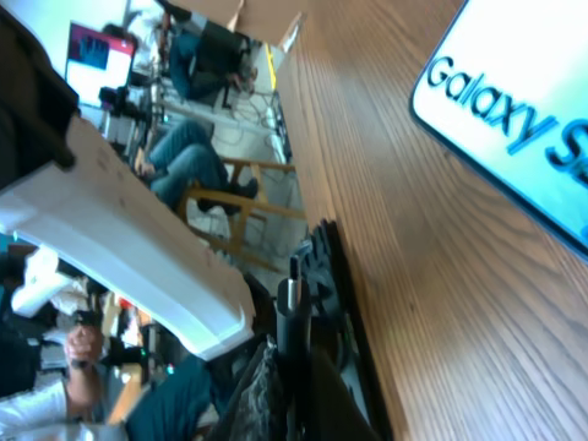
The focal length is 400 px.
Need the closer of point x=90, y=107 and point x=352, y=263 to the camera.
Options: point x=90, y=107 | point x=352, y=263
point x=352, y=263

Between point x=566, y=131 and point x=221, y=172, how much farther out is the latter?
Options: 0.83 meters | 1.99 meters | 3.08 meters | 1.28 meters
1.99 meters

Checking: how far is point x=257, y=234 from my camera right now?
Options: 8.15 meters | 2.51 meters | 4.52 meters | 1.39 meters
2.51 meters

